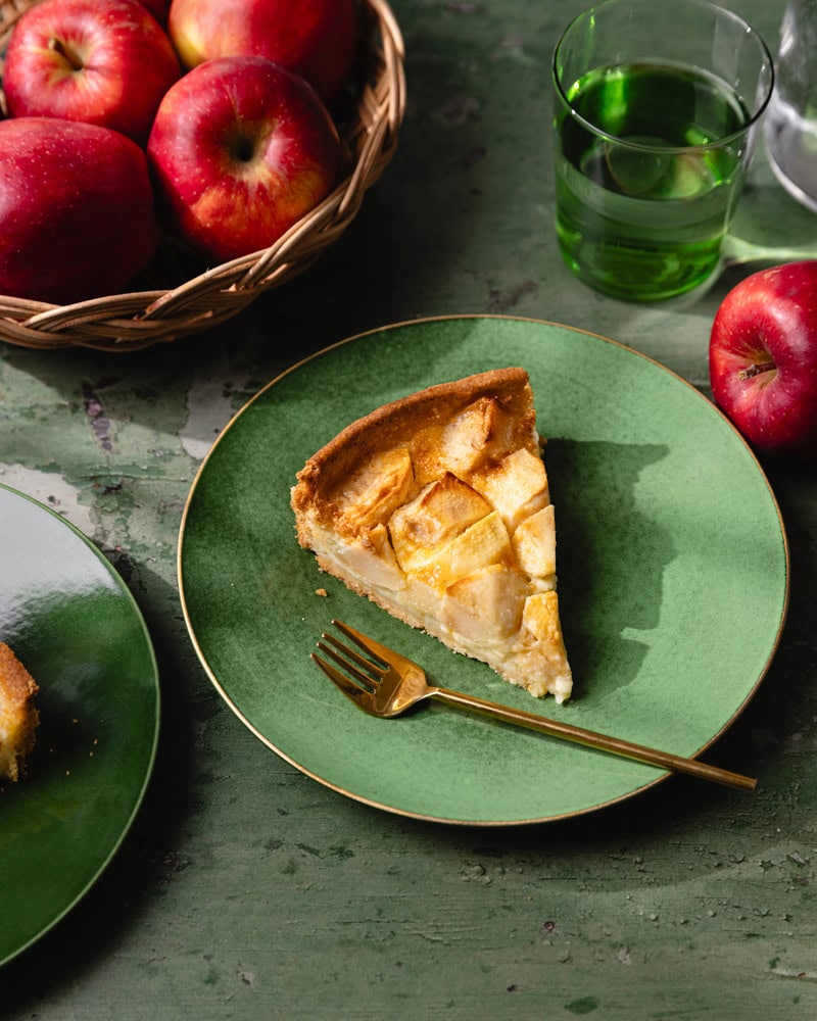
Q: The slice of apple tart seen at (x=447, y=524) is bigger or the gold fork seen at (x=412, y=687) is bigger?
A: the gold fork
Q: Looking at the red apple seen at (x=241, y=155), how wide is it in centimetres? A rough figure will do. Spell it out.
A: seven centimetres
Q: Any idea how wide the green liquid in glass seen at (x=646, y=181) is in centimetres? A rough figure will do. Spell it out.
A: seven centimetres
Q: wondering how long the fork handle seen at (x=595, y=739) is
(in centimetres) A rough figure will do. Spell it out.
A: eleven centimetres
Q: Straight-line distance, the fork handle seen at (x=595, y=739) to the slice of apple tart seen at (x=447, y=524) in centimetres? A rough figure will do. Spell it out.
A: nine centimetres
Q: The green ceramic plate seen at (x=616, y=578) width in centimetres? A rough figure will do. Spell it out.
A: twenty-one centimetres
